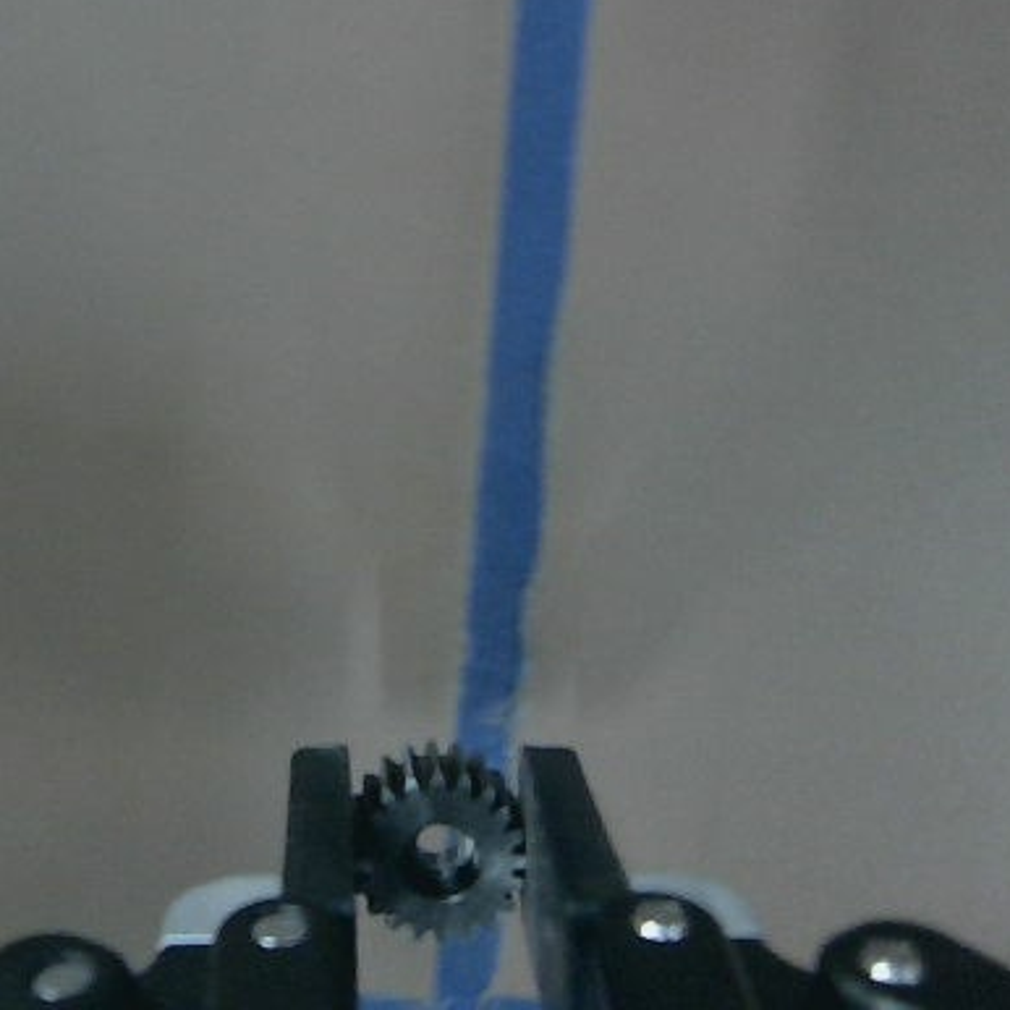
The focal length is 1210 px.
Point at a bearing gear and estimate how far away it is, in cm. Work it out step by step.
Position in the image: (440, 828)
Edges: (433, 744), (447, 934)
Span in pixels = sqrt((447 - 433)^2 + (934 - 744)^2) = 191 px
Physical span: about 2.3 cm
Depth = focal length * physical span / span in pixels = 1210 * 2.3 / 191 = 14.6 cm
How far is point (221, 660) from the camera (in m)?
0.181
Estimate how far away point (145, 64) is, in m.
0.165
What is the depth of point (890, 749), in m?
0.184
